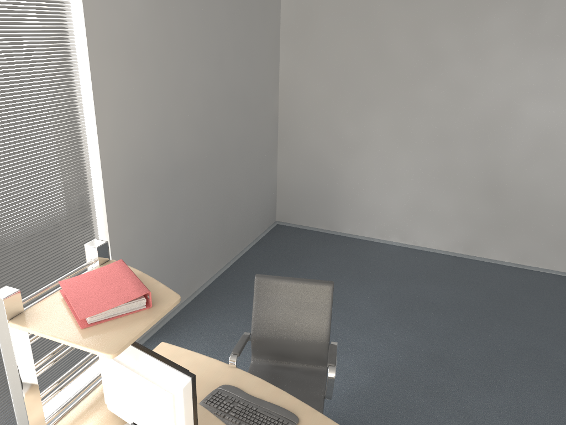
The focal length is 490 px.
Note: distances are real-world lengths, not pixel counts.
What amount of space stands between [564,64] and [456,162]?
1368mm

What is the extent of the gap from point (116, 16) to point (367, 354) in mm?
3111

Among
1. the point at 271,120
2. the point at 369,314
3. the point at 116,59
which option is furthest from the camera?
the point at 271,120

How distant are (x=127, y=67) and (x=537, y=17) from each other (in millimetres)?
3842

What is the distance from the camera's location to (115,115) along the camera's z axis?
132 inches

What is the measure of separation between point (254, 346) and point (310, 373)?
384 mm

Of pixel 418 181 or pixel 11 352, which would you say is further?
pixel 418 181

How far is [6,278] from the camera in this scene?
2.83 m

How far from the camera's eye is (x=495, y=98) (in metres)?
5.06

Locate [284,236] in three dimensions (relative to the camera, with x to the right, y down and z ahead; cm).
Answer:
(2, 30, 616)

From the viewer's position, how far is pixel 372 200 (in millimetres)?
5932

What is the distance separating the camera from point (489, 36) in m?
4.90

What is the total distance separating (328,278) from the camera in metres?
5.17

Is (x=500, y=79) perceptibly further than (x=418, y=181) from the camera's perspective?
No

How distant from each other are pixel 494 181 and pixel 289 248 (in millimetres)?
2406

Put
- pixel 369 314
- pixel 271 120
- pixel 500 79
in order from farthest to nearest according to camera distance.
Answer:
pixel 271 120
pixel 500 79
pixel 369 314

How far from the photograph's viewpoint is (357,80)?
5.53 meters

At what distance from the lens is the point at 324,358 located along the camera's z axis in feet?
9.86

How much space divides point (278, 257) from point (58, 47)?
10.9 ft

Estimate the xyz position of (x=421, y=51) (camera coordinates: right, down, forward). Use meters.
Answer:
(1.46, -1.70, 5.18)

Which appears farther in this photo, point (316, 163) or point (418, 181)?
point (316, 163)

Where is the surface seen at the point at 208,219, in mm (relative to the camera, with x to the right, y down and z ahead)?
(-733, 73, 4799)

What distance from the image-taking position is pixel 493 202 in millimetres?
5409
